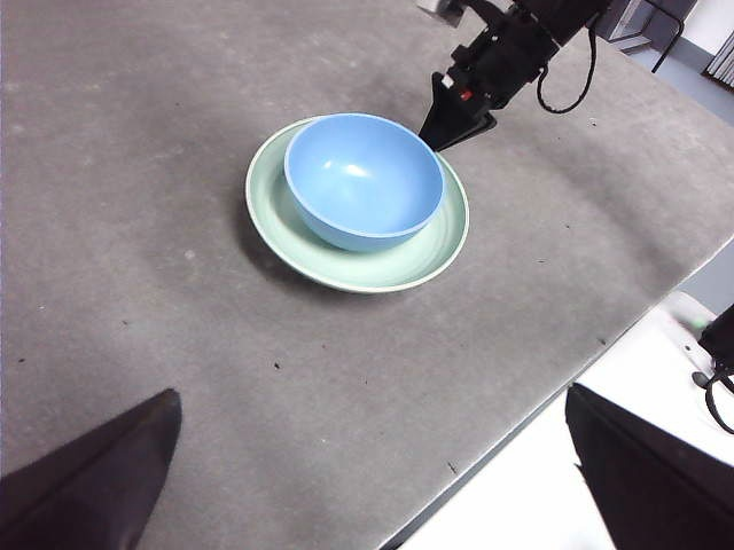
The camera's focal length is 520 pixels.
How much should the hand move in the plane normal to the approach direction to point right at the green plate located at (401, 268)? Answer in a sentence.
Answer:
Shift 2.3 cm right and 9.2 cm down.
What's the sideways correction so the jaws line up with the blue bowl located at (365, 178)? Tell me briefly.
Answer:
Estimate: 1.2 cm left.
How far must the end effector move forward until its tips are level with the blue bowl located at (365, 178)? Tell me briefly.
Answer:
Estimated 42.1 cm.
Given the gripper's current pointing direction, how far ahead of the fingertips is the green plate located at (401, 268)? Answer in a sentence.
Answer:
I'd say 34.8 cm.
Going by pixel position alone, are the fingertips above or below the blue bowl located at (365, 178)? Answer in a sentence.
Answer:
In the picture, the fingertips are below the blue bowl located at (365, 178).
